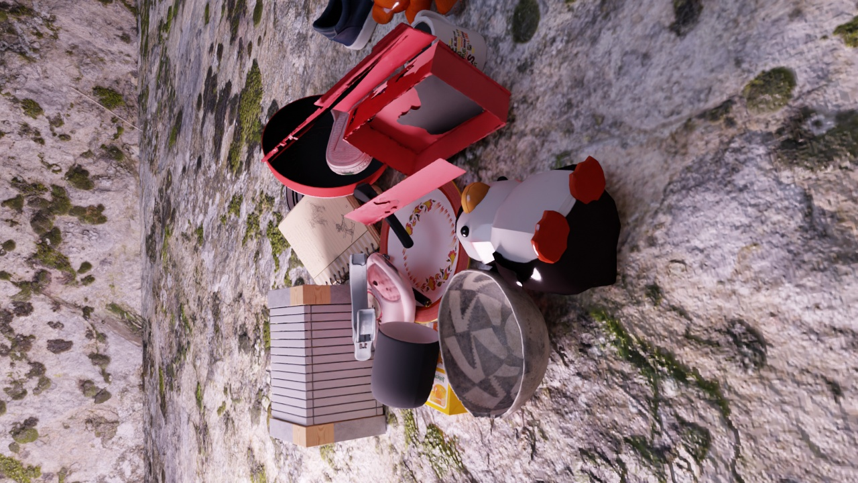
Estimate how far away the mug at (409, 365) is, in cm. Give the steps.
Edge pixels: (403, 321), (403, 409)
Real size ≈ 11.9 cm
Size in pixels = 409 - 321 = 88 px
Focal length ≈ 620 px
Distance from the camera = focal length · real size / size in pixels = 620 · 11.9 / 88 = 83.8 cm
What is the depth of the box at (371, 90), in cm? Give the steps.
Edge pixels: (267, 162), (413, 27)
Real size ≈ 25.1 cm
Size in pixels = √((413 - 267)² + (162 - 27)²) = 199 px
Distance from the camera = focal length · real size / size in pixels = 620 · 25.1 / 199 = 78.2 cm
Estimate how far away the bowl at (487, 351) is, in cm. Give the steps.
Edge pixels: (493, 272), (493, 417)
Real size ≈ 17.3 cm
Size in pixels = 417 - 272 = 145 px
Distance from the camera = focal length · real size / size in pixels = 620 · 17.3 / 145 = 74.0 cm
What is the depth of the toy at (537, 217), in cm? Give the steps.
Edge pixels: (456, 226), (620, 226)
Real size ≈ 18.2 cm
Size in pixels = 620 - 456 = 164 px
Distance from the camera = focal length · real size / size in pixels = 620 · 18.2 / 164 = 68.8 cm
